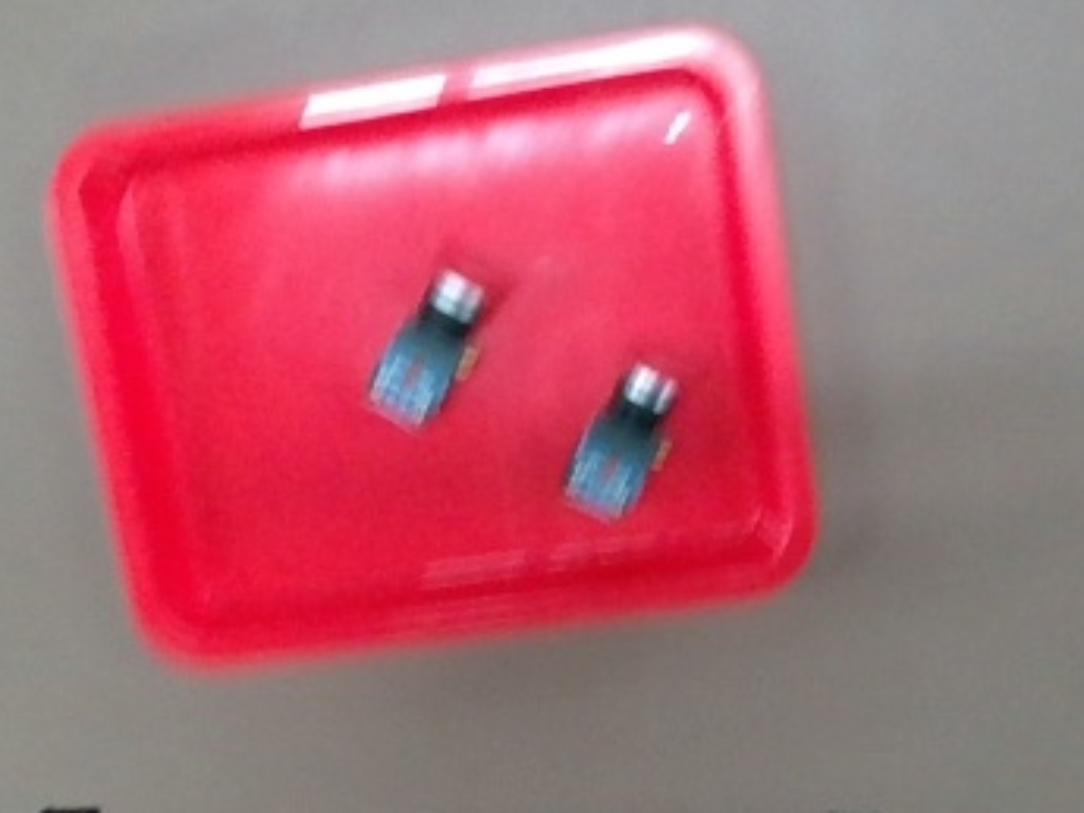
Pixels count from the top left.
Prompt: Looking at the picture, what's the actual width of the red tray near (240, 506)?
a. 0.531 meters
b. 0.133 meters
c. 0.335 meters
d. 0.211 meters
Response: c

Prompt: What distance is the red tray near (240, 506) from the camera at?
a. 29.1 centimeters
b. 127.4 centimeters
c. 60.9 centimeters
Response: c

